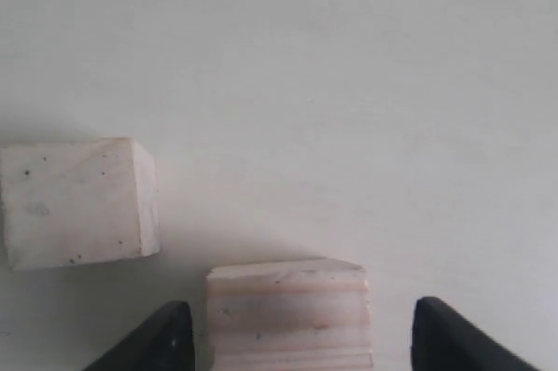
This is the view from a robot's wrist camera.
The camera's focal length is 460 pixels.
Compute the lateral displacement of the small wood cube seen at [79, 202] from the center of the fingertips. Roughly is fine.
left by 7 cm
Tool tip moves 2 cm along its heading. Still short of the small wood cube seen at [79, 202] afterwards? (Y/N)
Y
